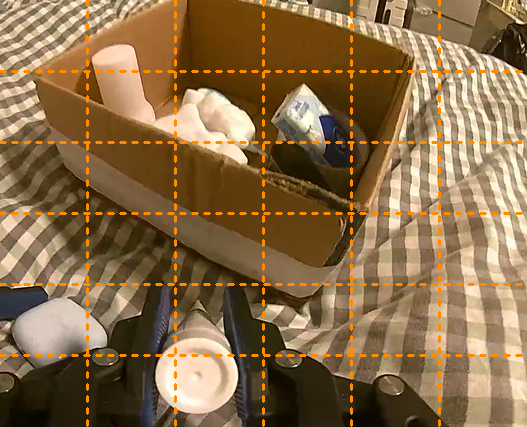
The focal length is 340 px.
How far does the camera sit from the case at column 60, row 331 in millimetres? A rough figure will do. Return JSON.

{"result_mm": 150}

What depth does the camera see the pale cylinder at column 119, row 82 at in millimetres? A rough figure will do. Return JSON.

{"result_mm": 210}

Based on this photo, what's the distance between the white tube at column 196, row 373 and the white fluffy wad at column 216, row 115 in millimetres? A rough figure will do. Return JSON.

{"result_mm": 213}

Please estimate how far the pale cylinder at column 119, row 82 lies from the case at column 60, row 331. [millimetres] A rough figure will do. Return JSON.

{"result_mm": 167}

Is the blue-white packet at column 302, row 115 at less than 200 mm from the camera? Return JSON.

{"result": false}

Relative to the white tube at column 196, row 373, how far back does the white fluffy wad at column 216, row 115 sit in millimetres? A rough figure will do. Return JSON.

{"result_mm": 179}

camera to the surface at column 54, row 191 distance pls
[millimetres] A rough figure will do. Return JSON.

{"result_mm": 235}

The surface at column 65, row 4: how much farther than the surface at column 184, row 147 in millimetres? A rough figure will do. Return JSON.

{"result_mm": 156}

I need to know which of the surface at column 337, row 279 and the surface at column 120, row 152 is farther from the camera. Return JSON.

{"result": "surface at column 337, row 279"}

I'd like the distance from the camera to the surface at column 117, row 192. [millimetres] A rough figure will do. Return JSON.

{"result_mm": 211}

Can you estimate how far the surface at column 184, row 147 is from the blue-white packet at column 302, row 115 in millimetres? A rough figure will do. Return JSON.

{"result_mm": 133}

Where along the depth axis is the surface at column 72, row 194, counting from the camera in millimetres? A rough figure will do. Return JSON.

{"result_mm": 238}

